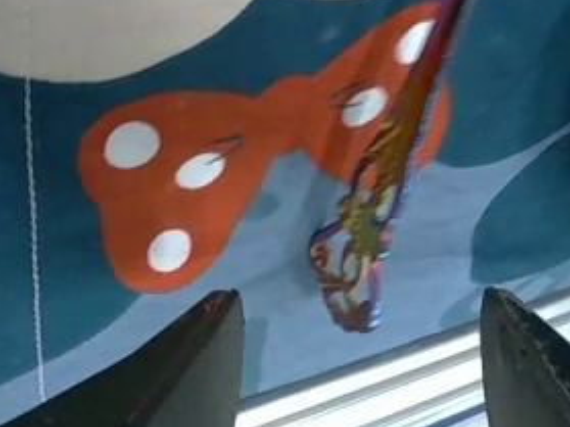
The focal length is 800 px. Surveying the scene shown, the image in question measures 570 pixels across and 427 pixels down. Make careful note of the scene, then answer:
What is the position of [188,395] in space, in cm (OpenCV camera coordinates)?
(-1.2, 2.4, 10.6)

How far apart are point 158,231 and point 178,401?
2.39 inches

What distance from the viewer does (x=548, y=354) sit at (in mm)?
104

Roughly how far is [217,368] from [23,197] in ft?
0.140

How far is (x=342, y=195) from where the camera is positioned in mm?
175

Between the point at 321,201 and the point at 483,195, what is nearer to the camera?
the point at 321,201

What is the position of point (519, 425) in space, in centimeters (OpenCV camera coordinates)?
(3.2, 2.9, 10.8)

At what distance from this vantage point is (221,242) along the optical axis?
0.168 meters

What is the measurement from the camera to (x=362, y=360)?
0.249 meters

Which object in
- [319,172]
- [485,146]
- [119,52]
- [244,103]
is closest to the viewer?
[119,52]

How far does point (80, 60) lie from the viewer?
4.68 inches

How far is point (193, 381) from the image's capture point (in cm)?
10.9

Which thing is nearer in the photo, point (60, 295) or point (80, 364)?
point (60, 295)

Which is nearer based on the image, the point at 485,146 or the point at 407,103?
the point at 407,103

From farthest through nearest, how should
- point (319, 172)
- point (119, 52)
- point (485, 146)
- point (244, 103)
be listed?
1. point (485, 146)
2. point (319, 172)
3. point (244, 103)
4. point (119, 52)

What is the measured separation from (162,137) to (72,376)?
0.069 metres

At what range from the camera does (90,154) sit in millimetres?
134

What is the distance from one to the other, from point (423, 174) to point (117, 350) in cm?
8.0

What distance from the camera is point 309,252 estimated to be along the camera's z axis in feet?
0.614

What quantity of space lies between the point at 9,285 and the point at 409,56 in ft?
0.279

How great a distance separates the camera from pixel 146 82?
12.7cm

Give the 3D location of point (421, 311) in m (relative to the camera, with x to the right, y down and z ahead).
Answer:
(0.042, 0.030, 0.241)

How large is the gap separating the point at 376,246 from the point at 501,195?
0.186ft
